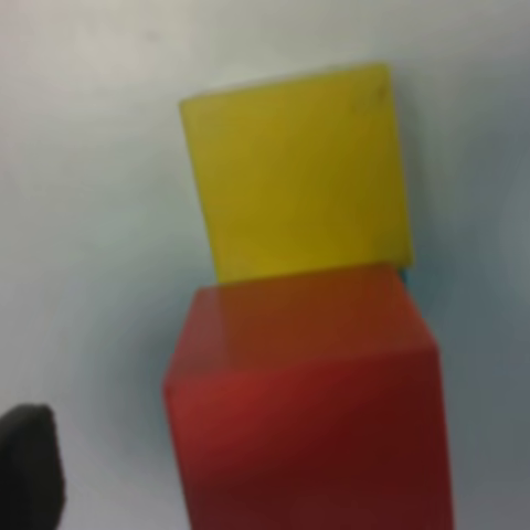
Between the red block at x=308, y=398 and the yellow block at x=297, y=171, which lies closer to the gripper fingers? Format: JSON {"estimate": "red block"}
